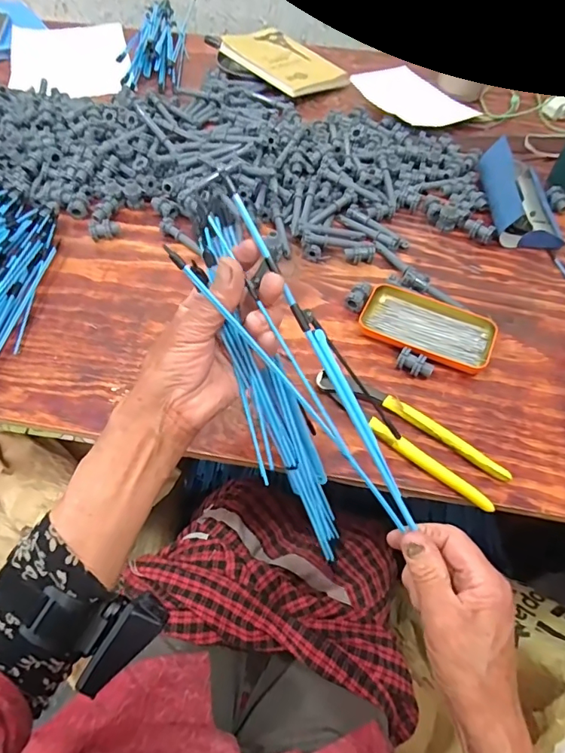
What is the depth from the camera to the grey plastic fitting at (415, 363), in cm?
50.5
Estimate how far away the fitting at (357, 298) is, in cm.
55.8
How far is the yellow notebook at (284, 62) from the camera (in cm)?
86.4
